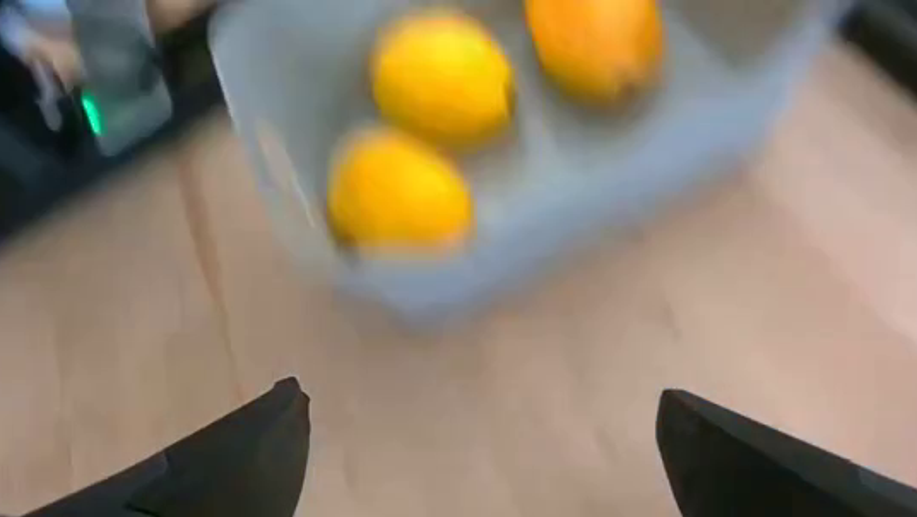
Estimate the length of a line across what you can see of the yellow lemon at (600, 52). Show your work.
Physical size ≈ 5.2 cm
Edges: (538, 52), (664, 52)
Apparent size = 664 - 538 = 126 px
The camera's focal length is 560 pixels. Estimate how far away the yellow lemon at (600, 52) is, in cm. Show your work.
Depth = focal length × physical size / apparent size = 560 × 5.2 / 126 = 23.1 cm
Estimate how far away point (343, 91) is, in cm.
27.3
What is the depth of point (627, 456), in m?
0.20
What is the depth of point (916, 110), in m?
0.21
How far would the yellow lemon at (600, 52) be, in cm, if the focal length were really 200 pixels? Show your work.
Depth = focal length × physical size / apparent size = 200 × 5.2 / 126 = 8.3 cm
